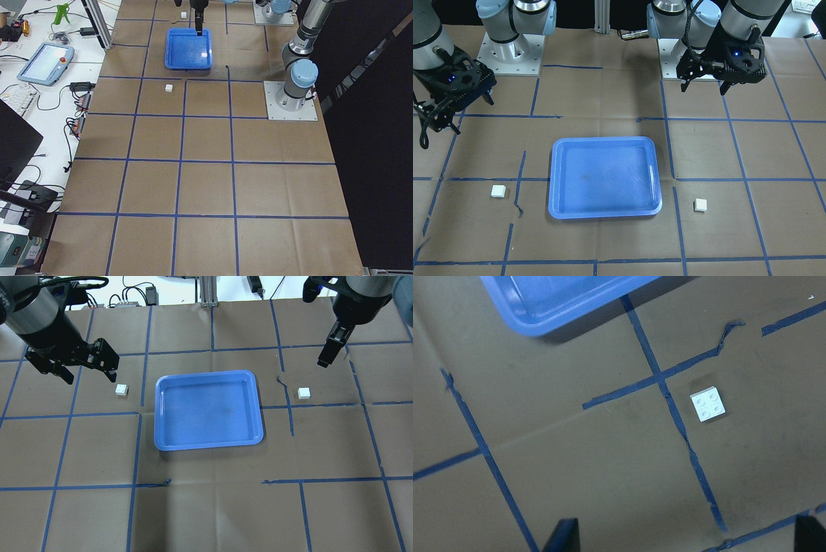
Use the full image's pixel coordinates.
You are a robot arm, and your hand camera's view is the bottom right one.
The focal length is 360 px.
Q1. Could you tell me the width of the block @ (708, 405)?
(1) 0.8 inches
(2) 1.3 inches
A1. 2

